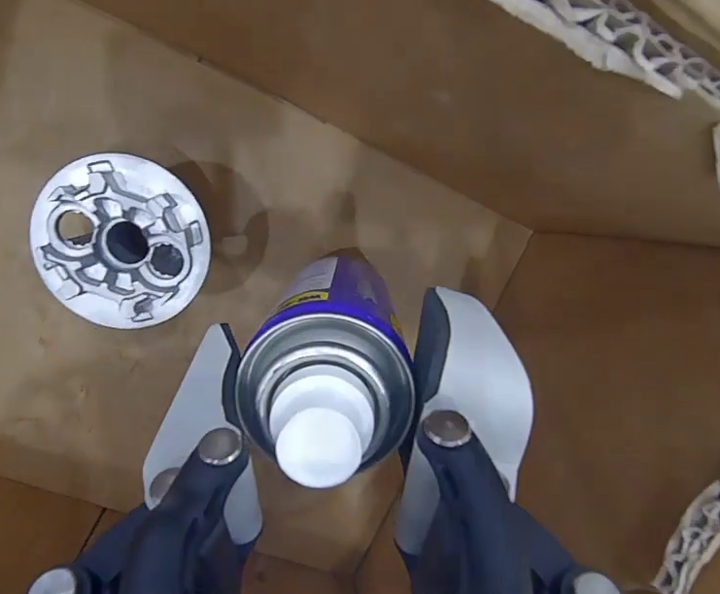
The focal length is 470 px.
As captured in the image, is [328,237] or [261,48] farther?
[328,237]

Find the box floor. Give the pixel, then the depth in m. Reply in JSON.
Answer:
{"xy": [28, 340], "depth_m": 0.213}

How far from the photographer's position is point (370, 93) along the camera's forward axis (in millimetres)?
150

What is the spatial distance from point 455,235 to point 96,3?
18.2 cm

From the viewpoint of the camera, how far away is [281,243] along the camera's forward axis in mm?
221

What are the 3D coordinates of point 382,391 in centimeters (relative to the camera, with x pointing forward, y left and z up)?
(9.7, -0.4, -2.0)

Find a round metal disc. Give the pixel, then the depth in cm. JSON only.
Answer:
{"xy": [121, 243], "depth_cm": 19.1}

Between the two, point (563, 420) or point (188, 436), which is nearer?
point (188, 436)

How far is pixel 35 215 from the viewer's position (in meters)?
0.18

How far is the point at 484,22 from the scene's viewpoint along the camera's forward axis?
82 mm

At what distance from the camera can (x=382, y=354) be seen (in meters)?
0.10

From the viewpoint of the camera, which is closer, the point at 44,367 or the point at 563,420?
the point at 563,420

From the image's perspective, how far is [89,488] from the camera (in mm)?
230

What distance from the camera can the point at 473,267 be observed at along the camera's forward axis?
0.24 m

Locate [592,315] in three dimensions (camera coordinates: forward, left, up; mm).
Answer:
(177, -86, -9)

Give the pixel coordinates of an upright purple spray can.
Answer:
(331, 299)

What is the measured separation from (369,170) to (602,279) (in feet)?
0.36

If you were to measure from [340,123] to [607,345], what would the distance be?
0.14m

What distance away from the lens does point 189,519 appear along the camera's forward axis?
0.245 ft

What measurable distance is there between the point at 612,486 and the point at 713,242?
0.08m
